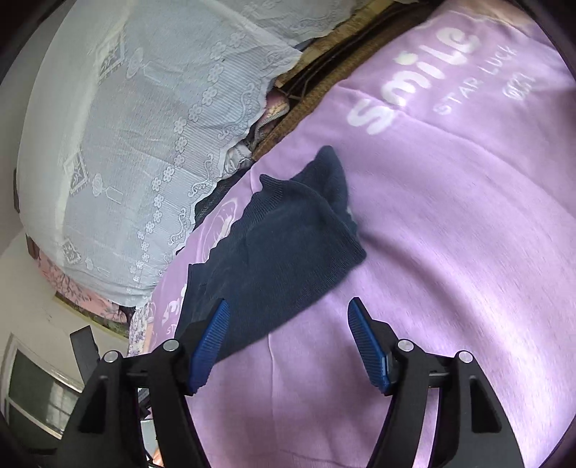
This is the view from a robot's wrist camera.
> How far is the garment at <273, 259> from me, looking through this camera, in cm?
22.6 centimeters
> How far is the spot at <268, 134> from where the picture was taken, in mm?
544 millimeters
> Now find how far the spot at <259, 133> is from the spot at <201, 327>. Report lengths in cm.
55.6 centimeters
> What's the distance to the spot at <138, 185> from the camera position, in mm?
591 millimeters
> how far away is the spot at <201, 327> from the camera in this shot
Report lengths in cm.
8.8 centimeters
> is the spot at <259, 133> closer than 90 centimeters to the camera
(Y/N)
Y
